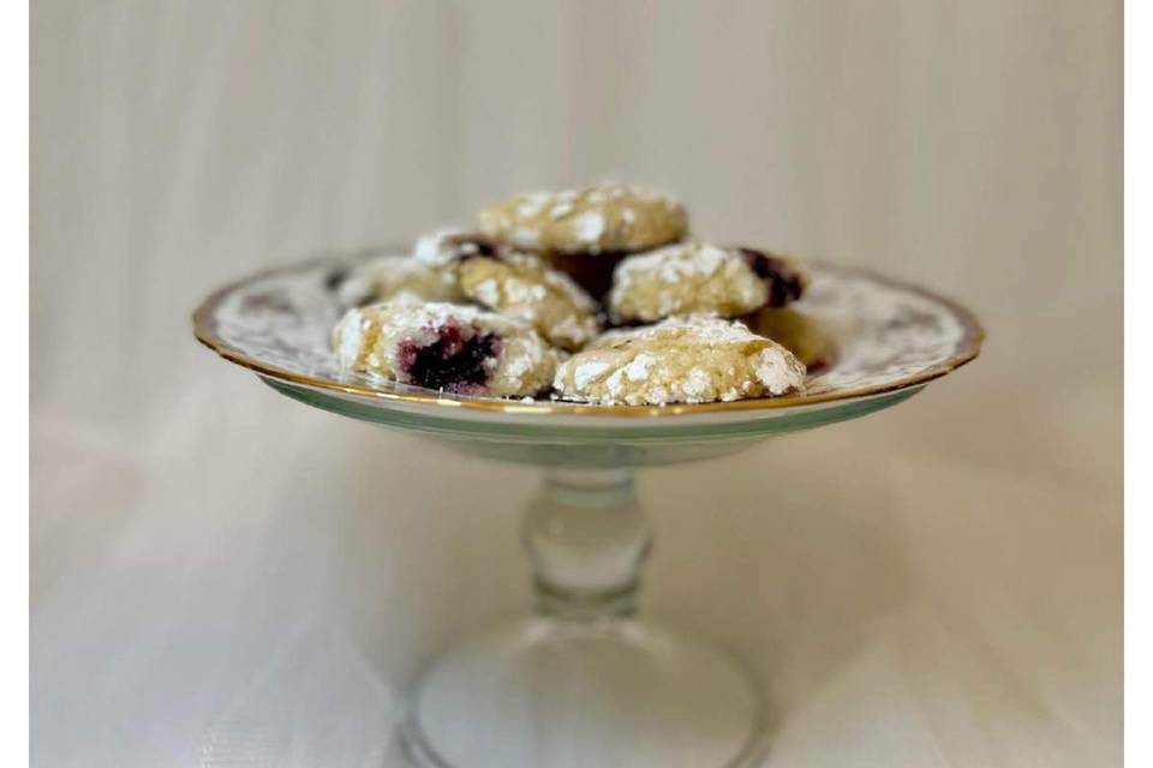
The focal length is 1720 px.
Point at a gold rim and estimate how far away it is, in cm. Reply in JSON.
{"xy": [589, 411], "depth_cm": 38.5}
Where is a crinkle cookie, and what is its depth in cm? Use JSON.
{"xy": [677, 366], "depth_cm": 40.7}
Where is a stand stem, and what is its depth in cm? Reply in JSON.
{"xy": [586, 545], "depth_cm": 51.7}
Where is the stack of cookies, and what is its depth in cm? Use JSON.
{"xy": [575, 307], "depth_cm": 46.0}
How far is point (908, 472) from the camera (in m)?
0.67
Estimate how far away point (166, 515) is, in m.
0.63
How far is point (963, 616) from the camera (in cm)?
57.4
